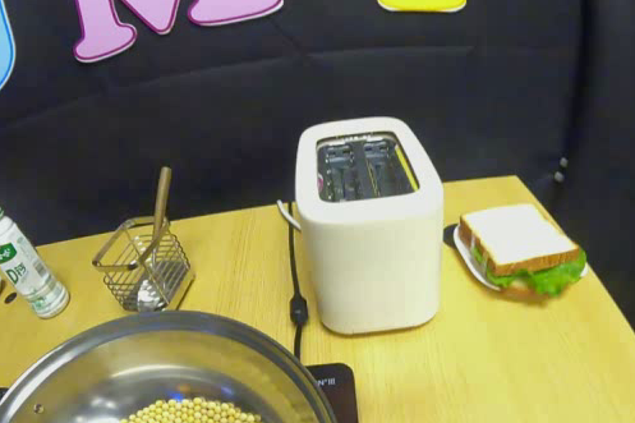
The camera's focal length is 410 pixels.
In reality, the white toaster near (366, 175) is 111 mm wide.
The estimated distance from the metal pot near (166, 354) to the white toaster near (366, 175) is 244 mm.
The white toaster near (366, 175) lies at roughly 362 mm from the camera.
